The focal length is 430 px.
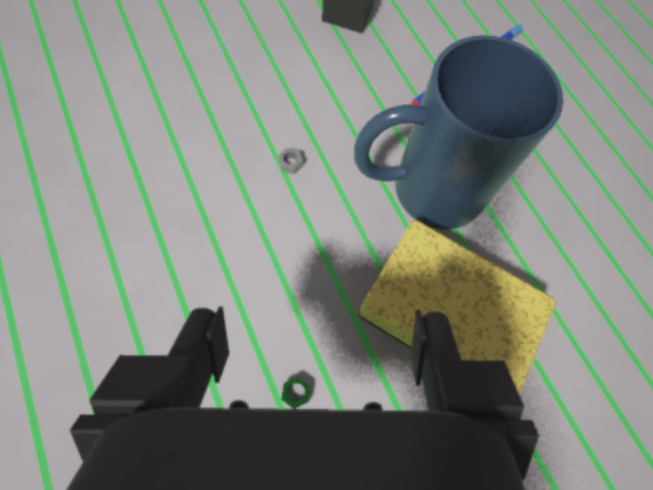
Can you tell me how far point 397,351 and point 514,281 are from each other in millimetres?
85

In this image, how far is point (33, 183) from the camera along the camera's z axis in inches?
12.26

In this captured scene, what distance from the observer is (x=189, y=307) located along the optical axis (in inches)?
11.14

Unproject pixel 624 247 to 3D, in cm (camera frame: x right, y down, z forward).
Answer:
(22.2, 0.2, 30.6)

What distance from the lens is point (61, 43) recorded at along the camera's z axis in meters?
0.356

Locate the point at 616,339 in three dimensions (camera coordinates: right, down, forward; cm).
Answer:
(19.8, 6.4, 28.1)

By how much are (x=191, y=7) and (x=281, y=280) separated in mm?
256

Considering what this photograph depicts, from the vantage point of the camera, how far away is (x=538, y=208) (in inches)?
12.41

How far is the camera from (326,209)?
31.0 centimetres

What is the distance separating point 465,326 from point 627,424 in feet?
0.426

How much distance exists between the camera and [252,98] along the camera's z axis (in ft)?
1.126

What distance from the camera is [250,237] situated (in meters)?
0.301

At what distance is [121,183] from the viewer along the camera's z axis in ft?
1.028
